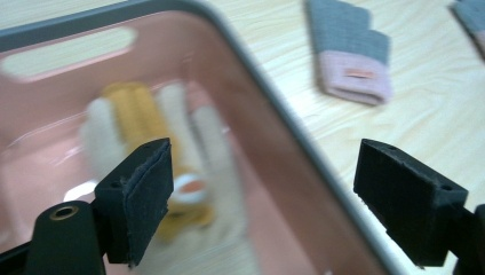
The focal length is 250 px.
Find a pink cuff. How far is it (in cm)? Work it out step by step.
Position in the image: (356, 75)
Edge pixels: (322, 70), (389, 84)
Apparent span = √((389 − 322)² + (84 − 70)²) = 68 px
Physical span ≈ 7.6 cm
Depth = focal length × physical span ÷ apparent span = 250 × 7.6 ÷ 68 = 27.9 cm
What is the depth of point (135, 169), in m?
0.072
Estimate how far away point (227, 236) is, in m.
0.197
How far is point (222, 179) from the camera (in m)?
0.211
